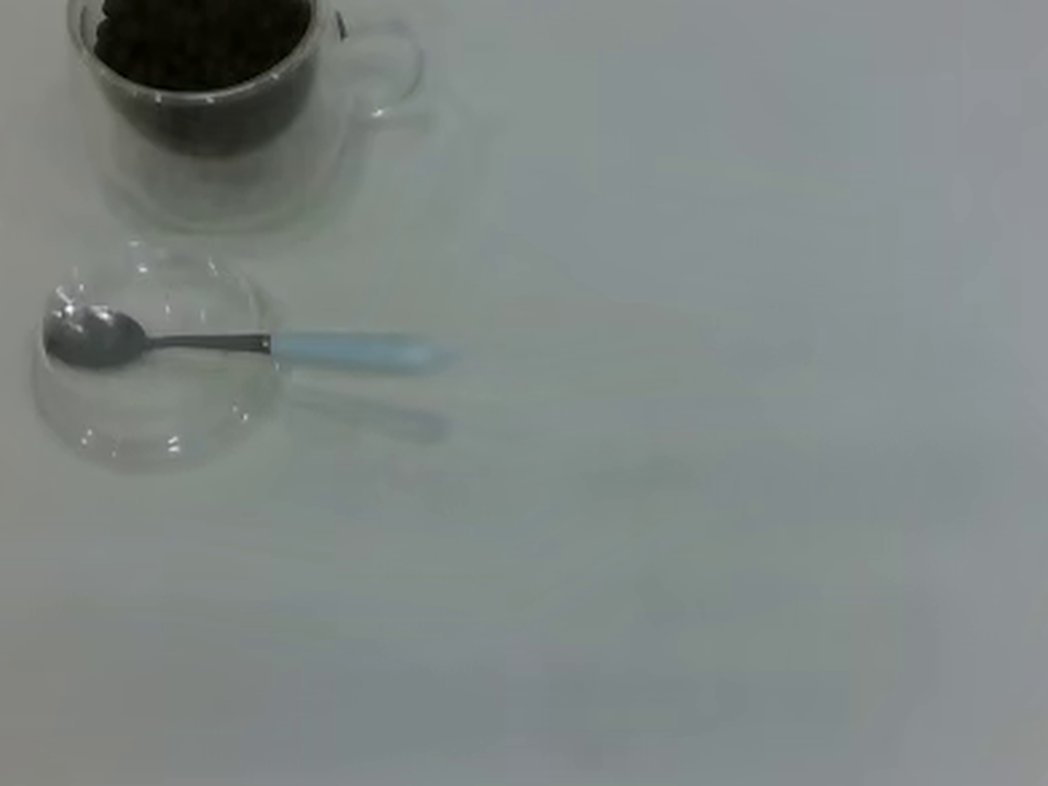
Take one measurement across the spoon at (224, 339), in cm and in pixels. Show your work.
True span: about 13.5 cm
Opposite edges: (43, 337), (435, 343)
Span in pixels = sqrt((435 - 43)^2 + (343 - 337)^2) = 392 px
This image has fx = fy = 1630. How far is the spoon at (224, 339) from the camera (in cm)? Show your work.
Depth = focal length * true span / span in pixels = 1630 * 13.5 / 392 = 56.1 cm
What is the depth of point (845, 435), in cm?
55.4
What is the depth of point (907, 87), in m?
0.64
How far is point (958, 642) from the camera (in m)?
0.51
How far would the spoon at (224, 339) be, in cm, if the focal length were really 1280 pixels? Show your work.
Depth = focal length * true span / span in pixels = 1280 * 13.5 / 392 = 44.1 cm
